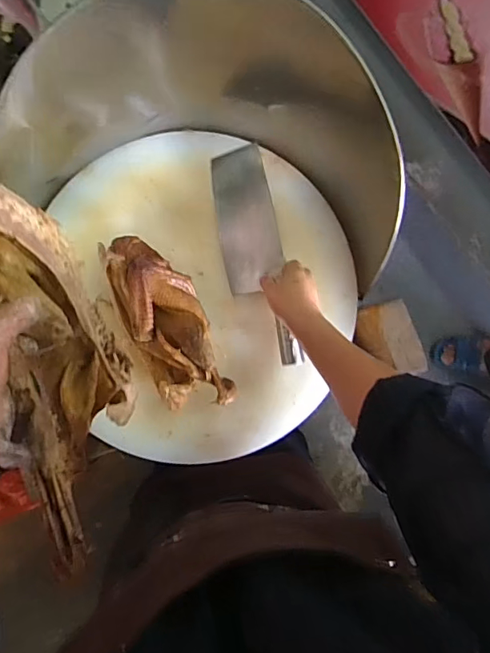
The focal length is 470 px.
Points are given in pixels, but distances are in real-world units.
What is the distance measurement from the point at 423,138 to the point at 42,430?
1.608m

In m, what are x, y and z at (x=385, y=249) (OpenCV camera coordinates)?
(0.188, -0.103, 0.633)

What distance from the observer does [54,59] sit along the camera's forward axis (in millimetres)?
477

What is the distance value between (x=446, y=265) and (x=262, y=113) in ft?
3.397

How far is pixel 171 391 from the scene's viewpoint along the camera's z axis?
0.630m

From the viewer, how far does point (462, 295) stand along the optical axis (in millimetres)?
1539

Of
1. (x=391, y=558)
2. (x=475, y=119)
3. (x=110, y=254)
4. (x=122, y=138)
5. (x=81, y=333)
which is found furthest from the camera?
(x=475, y=119)

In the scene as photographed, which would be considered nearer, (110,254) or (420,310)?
(110,254)

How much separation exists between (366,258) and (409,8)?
1.060 metres

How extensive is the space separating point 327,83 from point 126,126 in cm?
29.6

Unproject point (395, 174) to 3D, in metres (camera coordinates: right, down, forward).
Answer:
(0.178, -0.180, 0.561)

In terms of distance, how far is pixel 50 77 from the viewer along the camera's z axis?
1.627 feet

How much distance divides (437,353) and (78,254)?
1198 millimetres

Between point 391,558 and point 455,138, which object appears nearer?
point 391,558

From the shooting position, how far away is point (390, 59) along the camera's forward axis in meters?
1.524

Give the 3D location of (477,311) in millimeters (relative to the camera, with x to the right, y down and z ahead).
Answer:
(773, -49, 1576)

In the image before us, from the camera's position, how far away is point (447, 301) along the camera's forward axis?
151.0 centimetres

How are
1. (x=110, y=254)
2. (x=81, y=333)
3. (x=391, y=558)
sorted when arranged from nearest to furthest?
(x=391, y=558)
(x=81, y=333)
(x=110, y=254)

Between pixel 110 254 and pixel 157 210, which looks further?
pixel 157 210

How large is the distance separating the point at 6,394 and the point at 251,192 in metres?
0.443

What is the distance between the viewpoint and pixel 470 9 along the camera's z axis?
3.778ft

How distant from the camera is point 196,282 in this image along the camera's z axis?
700 mm

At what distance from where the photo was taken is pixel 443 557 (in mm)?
314
